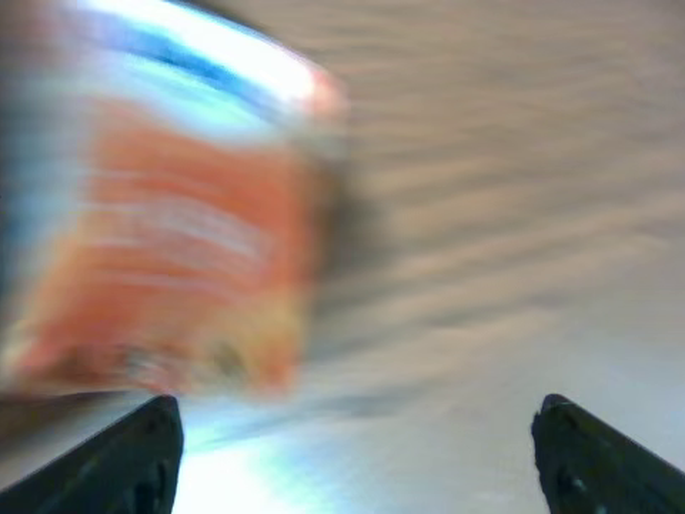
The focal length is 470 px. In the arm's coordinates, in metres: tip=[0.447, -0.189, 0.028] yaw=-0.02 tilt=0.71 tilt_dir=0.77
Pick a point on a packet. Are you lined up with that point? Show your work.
Packet: pixel (169, 143)
Spot straight below the gripper: (284, 385)
Gap right in the picture ≈ -0.031 m
Gap up in the picture ≈ 0.060 m
Picture right, in the arm's axes = (cos(yaw), sin(yaw)) = (cos(-0.02), sin(-0.02)) = (1.000, -0.020)
Picture up, in the arm's axes = (-sin(yaw), cos(yaw)) = (0.020, 1.000)
Move = gap right × picture right + gap up × picture up = -0.031 × (1.000, -0.020) + 0.060 × (0.020, 1.000) = (-0.030, 0.061) m
Goal = tip + move = (0.447, -0.189) + (-0.030, 0.061) = (0.417, -0.128) m
Length of the move = √((-0.030)² + 0.061²) = 0.068 m
Lined up (within 0.02 m)? 0.068 ≥ 0.02, so no
